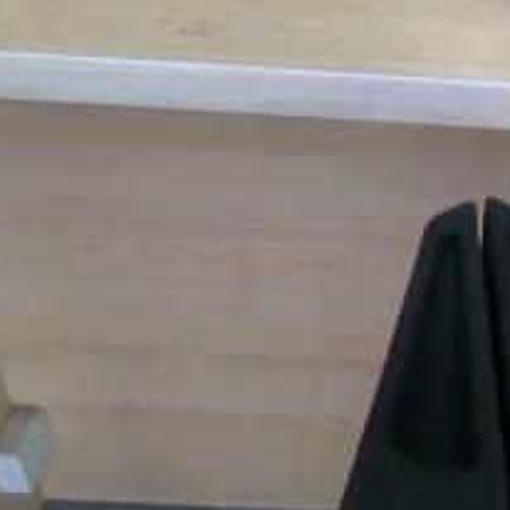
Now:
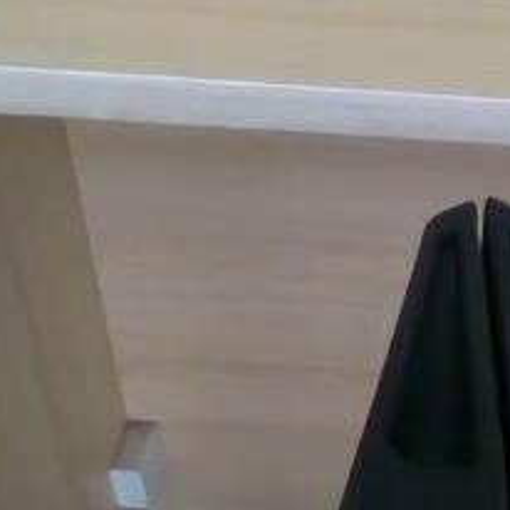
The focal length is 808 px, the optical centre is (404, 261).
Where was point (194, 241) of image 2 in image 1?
[52, 223]
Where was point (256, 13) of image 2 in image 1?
out of view
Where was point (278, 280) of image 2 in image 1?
[140, 264]
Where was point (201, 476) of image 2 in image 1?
[93, 461]
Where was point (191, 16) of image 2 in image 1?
out of view
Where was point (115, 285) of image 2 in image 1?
out of view
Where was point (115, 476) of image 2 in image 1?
out of view
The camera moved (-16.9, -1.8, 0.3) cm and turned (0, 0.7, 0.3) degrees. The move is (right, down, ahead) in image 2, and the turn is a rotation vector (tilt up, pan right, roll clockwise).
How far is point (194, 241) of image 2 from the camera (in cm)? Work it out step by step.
In image 1: (52, 223)
Lens distortion: small
With the camera's turn undone = (52, 223) rotated by (0, -0.7, -0.3) degrees = (40, 225)
Shift in x = 40 - 194 = -154 px
Pixels from centre = 40 - 404 = -364 px
Depth = (focal length * move right - pixels from centre * move ahead) / shift = (808 * (-16.9) - (-364) * 0.3) / (-154) = (-13655.2 - (-109.2)) / (-154) = -13546 / (-154) = 88.0 cm
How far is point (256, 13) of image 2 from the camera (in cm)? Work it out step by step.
In image 1: out of view, so can't triangulate
Depth: about 33.5 cm
